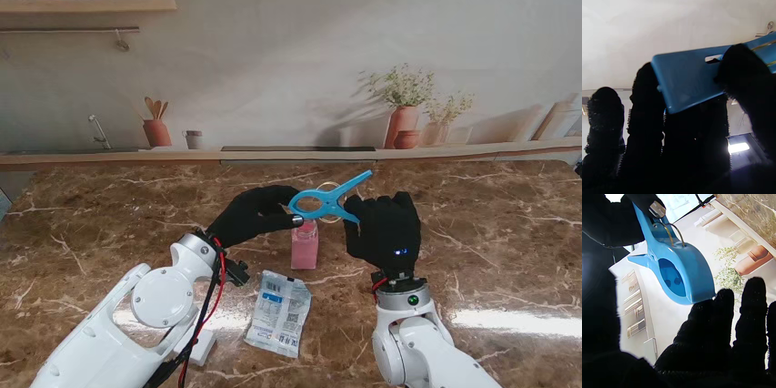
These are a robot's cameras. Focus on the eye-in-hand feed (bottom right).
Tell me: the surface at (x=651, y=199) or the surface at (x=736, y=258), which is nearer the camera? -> The surface at (x=651, y=199).
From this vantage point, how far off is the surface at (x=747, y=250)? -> 712 millimetres.
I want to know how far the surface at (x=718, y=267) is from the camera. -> 760 millimetres.
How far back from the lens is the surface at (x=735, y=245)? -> 766 millimetres.
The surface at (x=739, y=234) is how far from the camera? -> 785 millimetres.
